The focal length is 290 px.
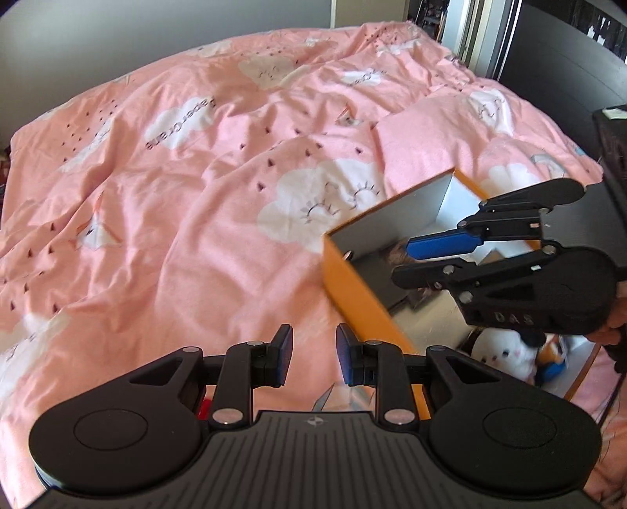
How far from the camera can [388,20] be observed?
140.1cm

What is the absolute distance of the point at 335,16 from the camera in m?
1.263

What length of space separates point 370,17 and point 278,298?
1932 millimetres

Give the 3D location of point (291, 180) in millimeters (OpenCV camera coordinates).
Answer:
(-30, -118, 407)

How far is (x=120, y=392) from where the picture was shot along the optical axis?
60 millimetres

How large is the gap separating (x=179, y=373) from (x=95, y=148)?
61.1 centimetres

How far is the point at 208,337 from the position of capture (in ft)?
0.960

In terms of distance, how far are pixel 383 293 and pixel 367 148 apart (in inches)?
10.22

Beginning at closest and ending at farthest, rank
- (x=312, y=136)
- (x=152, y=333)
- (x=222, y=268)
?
(x=152, y=333) → (x=222, y=268) → (x=312, y=136)

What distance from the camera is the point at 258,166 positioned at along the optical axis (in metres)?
0.402

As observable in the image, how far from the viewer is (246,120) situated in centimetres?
48.1

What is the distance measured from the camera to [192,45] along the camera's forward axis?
1.146m

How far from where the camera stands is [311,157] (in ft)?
1.464

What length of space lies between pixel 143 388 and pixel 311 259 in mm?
299

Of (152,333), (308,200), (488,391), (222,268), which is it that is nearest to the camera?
(488,391)

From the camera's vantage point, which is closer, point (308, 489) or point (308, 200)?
point (308, 489)

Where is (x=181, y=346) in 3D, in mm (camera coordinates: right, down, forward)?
(-142, 90, 285)

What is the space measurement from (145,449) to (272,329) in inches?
10.33

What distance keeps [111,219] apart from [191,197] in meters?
0.138

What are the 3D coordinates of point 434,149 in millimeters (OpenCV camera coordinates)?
(189, -177, 406)

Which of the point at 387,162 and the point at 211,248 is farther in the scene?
the point at 387,162

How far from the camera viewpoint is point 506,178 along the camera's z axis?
14.39 inches

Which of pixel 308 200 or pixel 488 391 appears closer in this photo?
pixel 488 391
